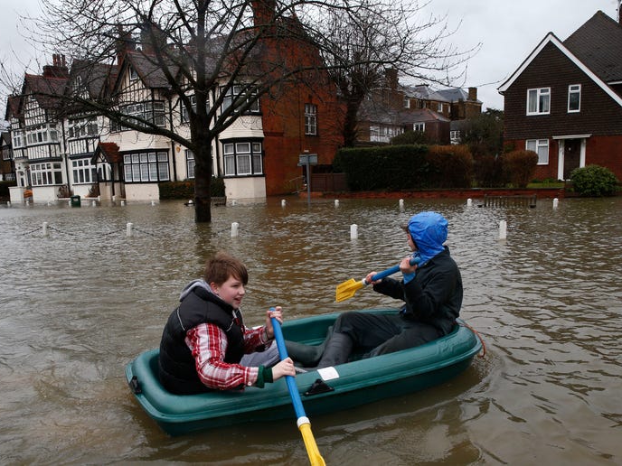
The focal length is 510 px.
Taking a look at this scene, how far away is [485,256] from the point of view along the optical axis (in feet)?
33.7

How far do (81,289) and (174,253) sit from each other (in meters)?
3.42

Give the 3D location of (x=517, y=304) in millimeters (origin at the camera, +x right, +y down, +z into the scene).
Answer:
(2730, 955, 7033)

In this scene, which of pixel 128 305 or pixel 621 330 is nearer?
pixel 621 330

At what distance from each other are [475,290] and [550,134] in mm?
23774

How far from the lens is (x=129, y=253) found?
11.9m

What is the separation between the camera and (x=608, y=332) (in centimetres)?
585

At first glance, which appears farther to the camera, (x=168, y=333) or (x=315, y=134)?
(x=315, y=134)

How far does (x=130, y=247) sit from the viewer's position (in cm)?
1270

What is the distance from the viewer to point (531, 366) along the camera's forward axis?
5.05 m

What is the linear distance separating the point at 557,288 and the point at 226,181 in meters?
24.7

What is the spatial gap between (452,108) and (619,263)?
62604mm

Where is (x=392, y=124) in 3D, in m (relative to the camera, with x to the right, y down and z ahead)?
(7.46, -10.03, 47.83)

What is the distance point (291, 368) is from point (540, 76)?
29373 mm

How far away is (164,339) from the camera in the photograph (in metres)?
3.70

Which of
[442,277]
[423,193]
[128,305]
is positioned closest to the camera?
[442,277]

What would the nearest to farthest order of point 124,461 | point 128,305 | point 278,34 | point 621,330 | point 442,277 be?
point 124,461, point 442,277, point 621,330, point 128,305, point 278,34

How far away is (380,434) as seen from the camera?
12.7 feet

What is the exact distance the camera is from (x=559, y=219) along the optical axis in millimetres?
15374

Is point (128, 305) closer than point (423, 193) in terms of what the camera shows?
Yes

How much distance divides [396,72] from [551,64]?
16945 mm

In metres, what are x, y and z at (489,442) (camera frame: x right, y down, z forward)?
(1.27, 1.50, 3.76)

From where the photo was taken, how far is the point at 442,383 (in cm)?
456
